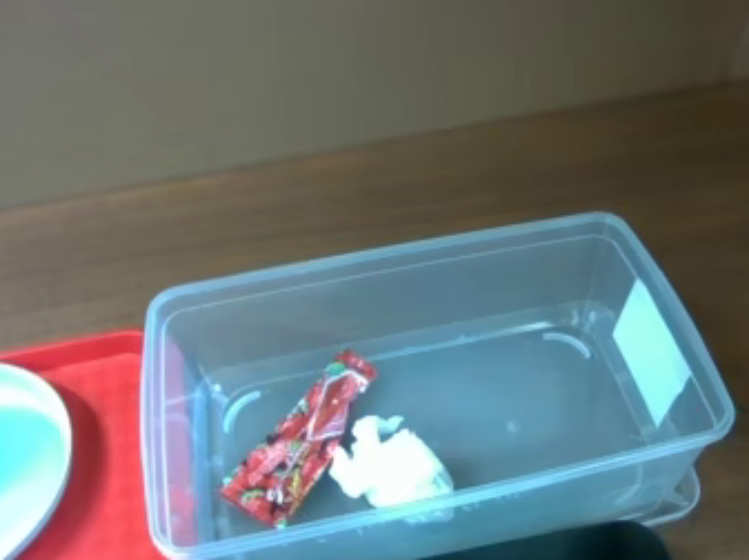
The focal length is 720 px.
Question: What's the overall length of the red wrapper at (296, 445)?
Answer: Around 13.0 cm

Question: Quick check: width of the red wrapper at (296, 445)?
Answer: Around 4.2 cm

